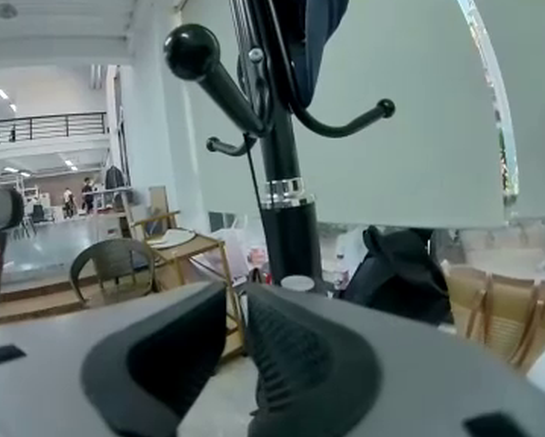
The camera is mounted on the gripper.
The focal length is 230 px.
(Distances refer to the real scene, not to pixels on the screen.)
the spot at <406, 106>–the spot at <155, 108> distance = 1.9 m
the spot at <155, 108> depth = 1.7 m
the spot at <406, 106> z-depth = 0.6 m
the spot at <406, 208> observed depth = 0.7 m
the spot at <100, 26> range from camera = 1.6 m
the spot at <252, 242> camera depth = 1.4 m
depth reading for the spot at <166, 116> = 1.5 m
